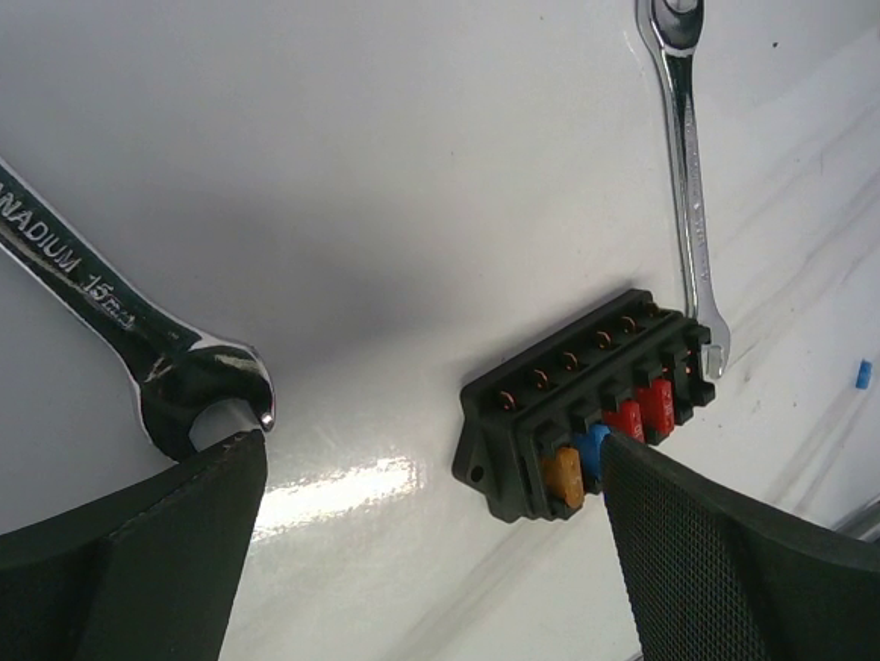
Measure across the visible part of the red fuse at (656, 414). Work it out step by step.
Physical size ≈ 1.9 cm
Edge pixels: (653, 381), (659, 434)
Size in pixels = √((659 − 653)² + (434 − 381)²) = 53 px
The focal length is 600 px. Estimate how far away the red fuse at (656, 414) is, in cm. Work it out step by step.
Distance = focal length × physical size / size in pixels = 600 × 1.9 / 53 = 21.5 cm
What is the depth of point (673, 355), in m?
0.203
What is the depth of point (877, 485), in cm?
47.0
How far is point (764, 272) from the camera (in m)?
0.296
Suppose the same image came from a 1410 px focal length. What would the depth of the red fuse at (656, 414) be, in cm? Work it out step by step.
Distance = focal length × physical size / size in pixels = 1410 × 1.9 / 53 = 50.5 cm
